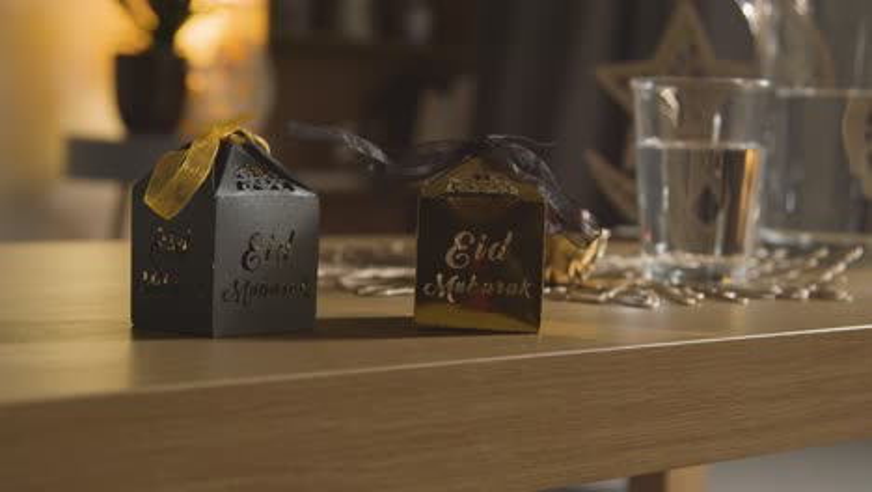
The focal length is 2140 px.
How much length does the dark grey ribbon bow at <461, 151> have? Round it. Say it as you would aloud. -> Fourteen centimetres.
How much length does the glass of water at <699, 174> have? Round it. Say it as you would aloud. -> Ten centimetres.
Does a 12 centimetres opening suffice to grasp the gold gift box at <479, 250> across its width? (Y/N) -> Y.
